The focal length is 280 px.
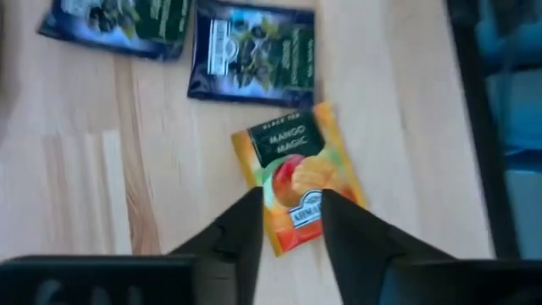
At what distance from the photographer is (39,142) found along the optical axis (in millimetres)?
145

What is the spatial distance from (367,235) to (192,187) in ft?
0.36

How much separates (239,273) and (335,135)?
125 millimetres

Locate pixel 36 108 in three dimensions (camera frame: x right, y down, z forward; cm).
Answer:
(-12.7, -2.5, 14.6)

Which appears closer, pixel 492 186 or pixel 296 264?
pixel 296 264

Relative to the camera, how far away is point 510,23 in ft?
0.55

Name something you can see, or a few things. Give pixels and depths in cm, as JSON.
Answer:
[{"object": "orange Mango packet", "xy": [295, 173], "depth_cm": 16.0}]

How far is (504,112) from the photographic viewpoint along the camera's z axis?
0.616 feet

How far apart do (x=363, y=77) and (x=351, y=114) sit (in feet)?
0.09

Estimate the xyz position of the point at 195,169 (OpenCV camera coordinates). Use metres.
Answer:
(-0.044, 0.009, 0.156)

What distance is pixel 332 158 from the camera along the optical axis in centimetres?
16.5

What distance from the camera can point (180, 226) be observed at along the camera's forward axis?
0.15 m

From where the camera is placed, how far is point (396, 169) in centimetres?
17.4

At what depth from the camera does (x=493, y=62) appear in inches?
7.38

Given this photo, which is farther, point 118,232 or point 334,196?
point 118,232

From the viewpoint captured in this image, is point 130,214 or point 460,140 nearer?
point 130,214

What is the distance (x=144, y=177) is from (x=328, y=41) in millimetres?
138

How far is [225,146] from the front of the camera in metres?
0.16
